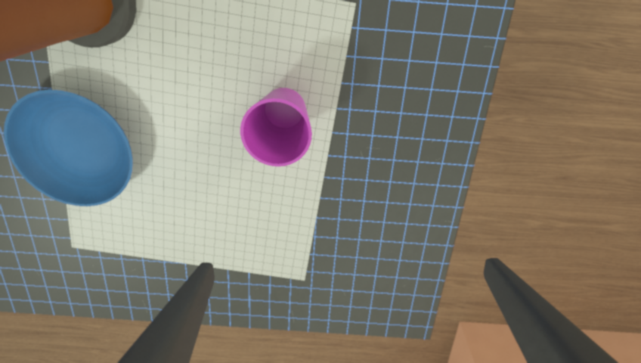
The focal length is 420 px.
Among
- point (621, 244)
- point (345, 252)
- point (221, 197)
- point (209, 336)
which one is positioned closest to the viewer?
point (221, 197)

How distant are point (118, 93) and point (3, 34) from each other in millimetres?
201

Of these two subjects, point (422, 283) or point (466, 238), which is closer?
point (422, 283)

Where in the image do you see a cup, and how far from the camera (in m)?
(277, 128), 0.469 m

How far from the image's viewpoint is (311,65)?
44.7cm

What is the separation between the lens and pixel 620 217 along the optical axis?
1259 mm

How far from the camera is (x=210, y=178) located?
1.673 feet

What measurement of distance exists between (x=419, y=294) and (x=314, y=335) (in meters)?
1.008

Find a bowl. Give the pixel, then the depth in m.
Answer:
(68, 147), 0.491 m

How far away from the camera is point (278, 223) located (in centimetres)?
53.6

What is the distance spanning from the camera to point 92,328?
1.512 m

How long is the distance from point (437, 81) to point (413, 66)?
3.1cm

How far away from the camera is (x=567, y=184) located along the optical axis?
1214 millimetres

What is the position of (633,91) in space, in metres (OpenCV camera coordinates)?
(0.808, -0.233, 1.091)

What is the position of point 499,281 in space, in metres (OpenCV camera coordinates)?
(0.060, 0.034, 0.143)

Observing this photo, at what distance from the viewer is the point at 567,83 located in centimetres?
108.6

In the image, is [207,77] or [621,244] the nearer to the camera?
[207,77]

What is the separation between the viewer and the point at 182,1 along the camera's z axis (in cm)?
42.2

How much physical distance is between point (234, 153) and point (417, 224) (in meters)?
0.243
